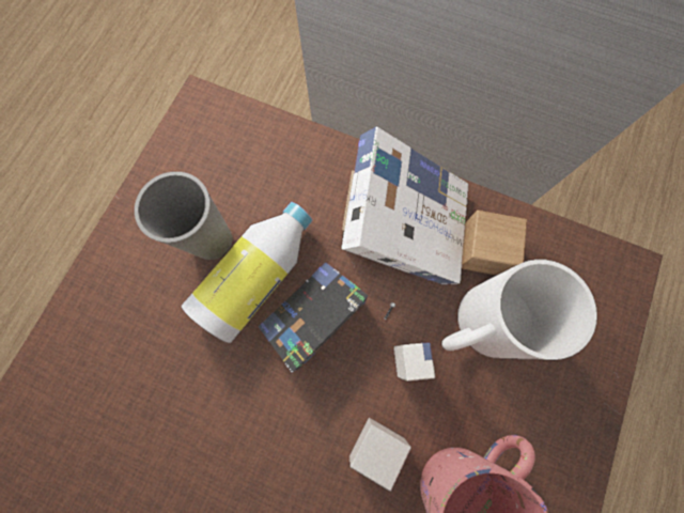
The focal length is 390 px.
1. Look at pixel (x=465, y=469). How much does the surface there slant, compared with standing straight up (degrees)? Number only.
2
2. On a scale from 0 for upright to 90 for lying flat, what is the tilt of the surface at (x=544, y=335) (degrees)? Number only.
0
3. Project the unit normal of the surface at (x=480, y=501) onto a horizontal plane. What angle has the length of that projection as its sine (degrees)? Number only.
0
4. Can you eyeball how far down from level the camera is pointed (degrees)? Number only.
76
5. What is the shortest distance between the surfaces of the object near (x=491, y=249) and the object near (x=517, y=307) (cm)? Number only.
1
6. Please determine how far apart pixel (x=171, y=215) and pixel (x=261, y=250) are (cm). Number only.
10
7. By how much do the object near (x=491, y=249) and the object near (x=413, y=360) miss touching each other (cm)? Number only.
10
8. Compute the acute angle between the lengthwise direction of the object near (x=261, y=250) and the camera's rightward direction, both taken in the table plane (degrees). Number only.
52
